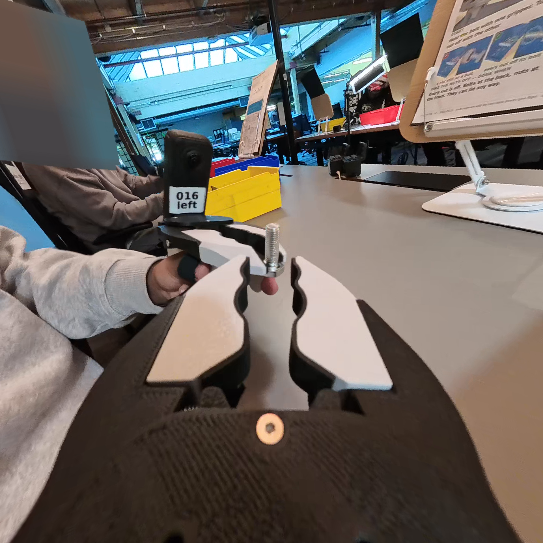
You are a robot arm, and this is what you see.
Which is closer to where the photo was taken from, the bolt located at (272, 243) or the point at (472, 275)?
The bolt located at (272, 243)

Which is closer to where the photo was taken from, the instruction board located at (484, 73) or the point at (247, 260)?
The point at (247, 260)

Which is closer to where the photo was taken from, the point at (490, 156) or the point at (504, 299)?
The point at (504, 299)

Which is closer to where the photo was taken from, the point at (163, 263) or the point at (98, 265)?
The point at (163, 263)

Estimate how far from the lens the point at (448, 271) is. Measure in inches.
11 inches

